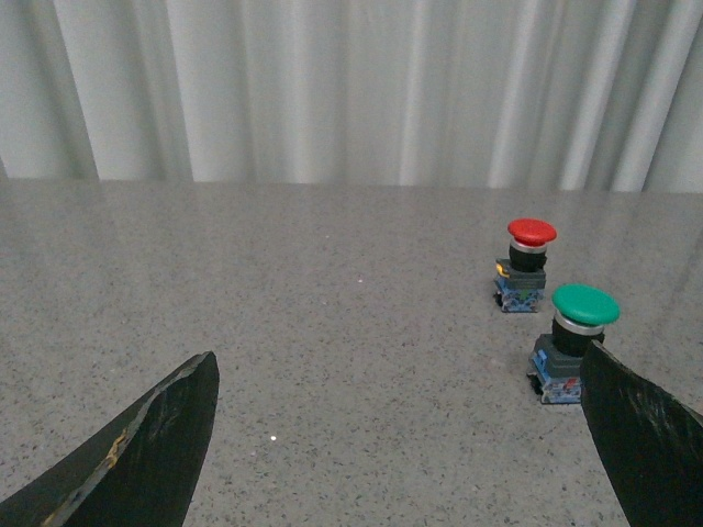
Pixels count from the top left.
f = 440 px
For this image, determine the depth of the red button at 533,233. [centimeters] around 35.2 centimeters
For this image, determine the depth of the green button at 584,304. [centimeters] around 26.0 centimeters
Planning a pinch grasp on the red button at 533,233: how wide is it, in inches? around 1.4 inches
